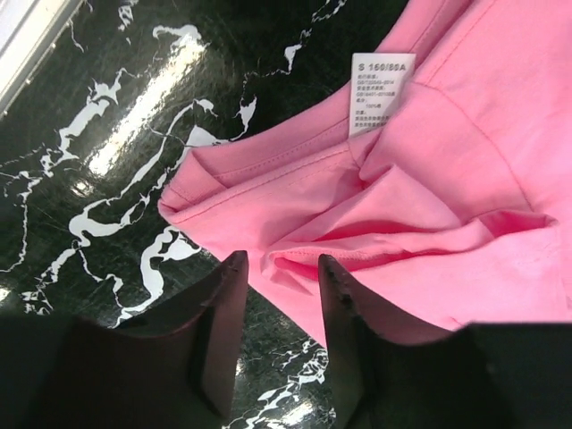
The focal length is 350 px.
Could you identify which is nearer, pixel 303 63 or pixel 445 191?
pixel 303 63

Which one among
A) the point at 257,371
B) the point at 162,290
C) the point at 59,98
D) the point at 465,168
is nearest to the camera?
the point at 59,98

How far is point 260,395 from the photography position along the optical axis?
0.258 m

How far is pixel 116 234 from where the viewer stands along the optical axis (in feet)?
0.623

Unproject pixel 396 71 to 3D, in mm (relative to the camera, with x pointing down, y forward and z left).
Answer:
(-70, 166, -52)

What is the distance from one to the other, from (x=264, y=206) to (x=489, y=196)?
128 mm

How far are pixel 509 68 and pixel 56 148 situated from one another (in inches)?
8.84

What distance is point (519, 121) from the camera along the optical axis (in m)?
0.181

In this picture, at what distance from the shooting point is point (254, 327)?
0.753ft

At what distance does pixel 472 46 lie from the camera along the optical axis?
16.1cm

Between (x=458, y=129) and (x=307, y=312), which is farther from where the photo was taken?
(x=307, y=312)

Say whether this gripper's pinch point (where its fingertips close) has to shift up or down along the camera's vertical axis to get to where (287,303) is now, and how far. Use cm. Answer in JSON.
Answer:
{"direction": "down", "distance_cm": 3.3}

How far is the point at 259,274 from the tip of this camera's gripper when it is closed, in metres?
0.054

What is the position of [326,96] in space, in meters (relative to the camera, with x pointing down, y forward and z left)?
(-0.060, 0.173, -0.020)

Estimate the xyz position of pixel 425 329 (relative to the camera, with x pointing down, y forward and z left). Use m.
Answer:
(0.023, 0.072, -0.029)

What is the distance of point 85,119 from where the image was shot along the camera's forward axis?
0.164m

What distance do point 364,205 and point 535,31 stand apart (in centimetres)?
11.5

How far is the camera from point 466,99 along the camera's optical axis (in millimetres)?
171

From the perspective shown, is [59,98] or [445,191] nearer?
[59,98]

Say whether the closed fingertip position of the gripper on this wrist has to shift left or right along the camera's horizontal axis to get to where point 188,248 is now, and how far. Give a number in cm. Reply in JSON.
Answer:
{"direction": "left", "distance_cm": 5.5}

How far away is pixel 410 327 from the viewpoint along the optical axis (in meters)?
0.074

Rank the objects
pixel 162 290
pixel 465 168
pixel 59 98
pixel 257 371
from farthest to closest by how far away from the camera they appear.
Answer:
pixel 257 371, pixel 162 290, pixel 465 168, pixel 59 98

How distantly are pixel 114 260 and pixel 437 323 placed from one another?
20.0cm

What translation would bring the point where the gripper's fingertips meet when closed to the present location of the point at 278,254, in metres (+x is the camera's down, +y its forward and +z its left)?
(0.000, 0.033, 0.003)

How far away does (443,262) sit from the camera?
179mm

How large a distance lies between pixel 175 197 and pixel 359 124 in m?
0.097

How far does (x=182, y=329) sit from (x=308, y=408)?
0.243 metres
